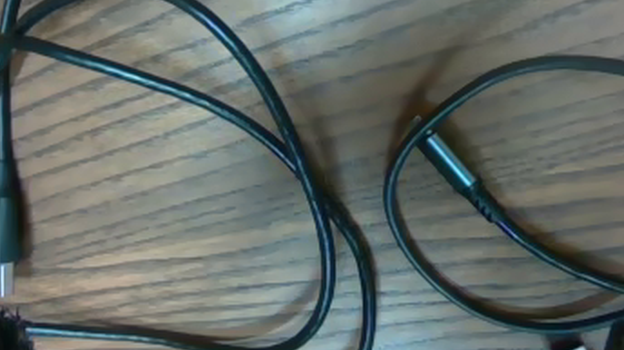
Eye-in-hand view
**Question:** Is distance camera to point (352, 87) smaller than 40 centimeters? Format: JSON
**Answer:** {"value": true}

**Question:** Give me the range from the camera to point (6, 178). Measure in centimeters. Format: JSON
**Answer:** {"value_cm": 21.3}

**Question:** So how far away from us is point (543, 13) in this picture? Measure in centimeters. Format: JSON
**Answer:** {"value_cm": 17.7}

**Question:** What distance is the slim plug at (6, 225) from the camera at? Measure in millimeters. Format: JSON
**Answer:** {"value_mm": 214}

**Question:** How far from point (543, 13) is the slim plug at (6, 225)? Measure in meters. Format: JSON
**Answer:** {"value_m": 0.197}

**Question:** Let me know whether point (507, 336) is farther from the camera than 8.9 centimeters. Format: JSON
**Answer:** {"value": true}

